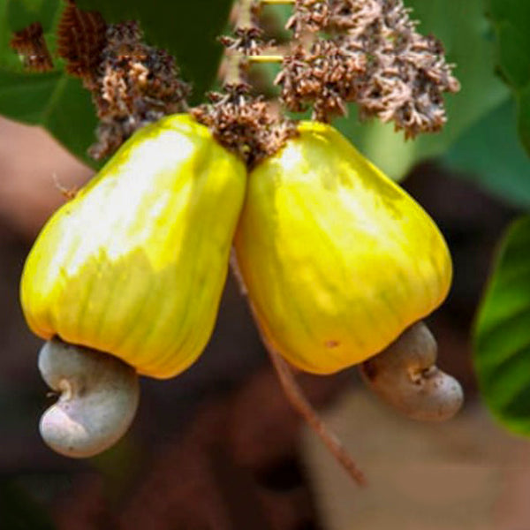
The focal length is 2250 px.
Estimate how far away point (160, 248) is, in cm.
62.9
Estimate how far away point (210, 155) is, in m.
0.647
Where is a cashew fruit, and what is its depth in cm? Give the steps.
Position in the image: (140, 251)
Opposite edges: (86, 344), (209, 132)
Apparent size = sqrt((209 - 86)**2 + (344 - 132)**2) = 245 px
Actual size ~ 6.9 cm
Distance from the camera = focal length * actual size / apparent size = 2250 * 6.9 / 245 = 63.4 cm
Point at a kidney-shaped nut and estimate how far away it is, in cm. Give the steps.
Position in the image: (86, 398)
Opposite edges: (79, 346), (94, 454)
Apparent size = sqrt((94 - 79)**2 + (454 - 346)**2) = 109 px
Actual size ~ 3.0 cm
Distance from the camera = focal length * actual size / apparent size = 2250 * 3.0 / 109 = 61.9 cm
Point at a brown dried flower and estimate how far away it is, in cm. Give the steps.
Position in the image: (133, 87)
Opposite edges: (110, 153), (137, 24)
Apparent size = sqrt((137 - 110)**2 + (153 - 24)**2) = 132 px
Actual size ~ 3.8 cm
Distance from the camera = focal length * actual size / apparent size = 2250 * 3.8 / 132 = 64.8 cm
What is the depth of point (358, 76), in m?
0.648
